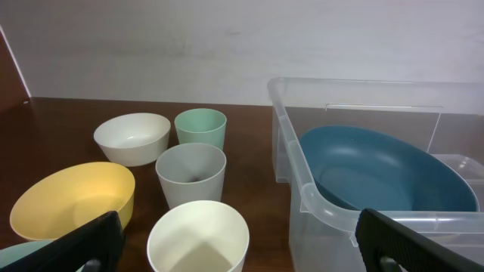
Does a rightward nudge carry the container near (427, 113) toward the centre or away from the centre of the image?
away from the centre
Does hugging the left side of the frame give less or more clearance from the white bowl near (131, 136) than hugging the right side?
less
